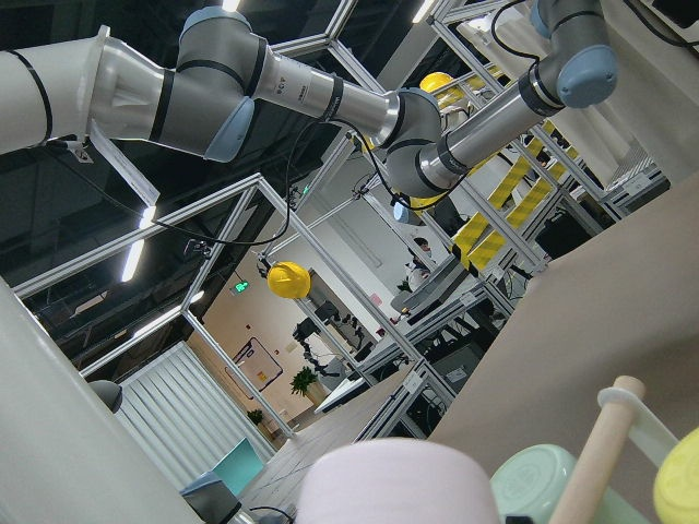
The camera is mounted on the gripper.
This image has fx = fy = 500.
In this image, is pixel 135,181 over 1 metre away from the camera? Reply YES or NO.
NO
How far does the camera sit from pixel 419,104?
0.990 metres
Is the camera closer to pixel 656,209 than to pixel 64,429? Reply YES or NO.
NO
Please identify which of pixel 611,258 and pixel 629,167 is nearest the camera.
Pixel 611,258
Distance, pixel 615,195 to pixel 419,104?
1.157 metres
